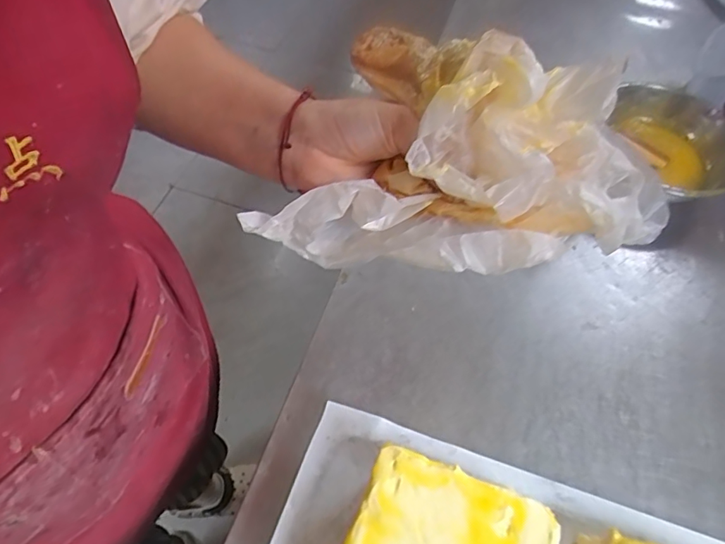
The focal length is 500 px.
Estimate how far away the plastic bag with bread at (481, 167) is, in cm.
28.4
